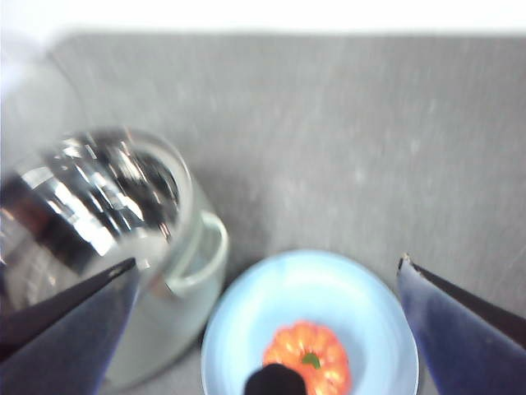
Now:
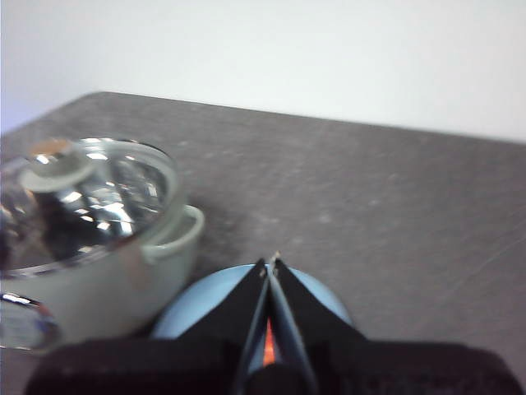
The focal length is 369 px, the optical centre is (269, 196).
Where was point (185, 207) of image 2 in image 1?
[204, 217]
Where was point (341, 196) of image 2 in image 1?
[374, 143]
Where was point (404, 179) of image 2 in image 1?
[448, 109]
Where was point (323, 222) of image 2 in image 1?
[358, 182]
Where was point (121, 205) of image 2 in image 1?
[130, 203]
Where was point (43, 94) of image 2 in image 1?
[13, 44]
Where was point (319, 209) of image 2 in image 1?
[351, 164]
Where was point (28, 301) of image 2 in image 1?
hidden
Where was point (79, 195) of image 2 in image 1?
[80, 204]
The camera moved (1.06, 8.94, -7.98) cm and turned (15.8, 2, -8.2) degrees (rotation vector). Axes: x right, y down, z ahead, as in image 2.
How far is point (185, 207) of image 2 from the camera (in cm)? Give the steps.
Match in image 1: (204, 217)
Lens distortion: small
With the camera's turn undone = (204, 217) rotated by (-15.8, -2, 8.2) degrees = (177, 312)
Parallax in y = 312 - 207 = 105 px
Pixels from centre = 312 - 196 = 116 px
Depth = (focal length × move down - pixels from centre × move ahead) / parallax = (369 × 8.94 - 116 × (-7.98)) / 105 = (3298.86 - (-925.68)) / 105 = 4224.54 / 105 = 40.2 cm
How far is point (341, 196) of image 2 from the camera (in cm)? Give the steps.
Match in image 1: (374, 143)
Lens distortion: small
With the camera's turn undone = (374, 143) rotated by (-15.8, -2, 8.2) degrees = (360, 260)
Parallax in y = 260 - 196 = 64 px
Pixels from centre = 260 - 196 = 64 px
Depth = (focal length × move down - pixels from centre × move ahead) / parallax = (369 × 8.94 - 64 × (-7.98)) / 64 = (3298.86 - (-510.72)) / 64 = 3809.58 / 64 = 59.5 cm
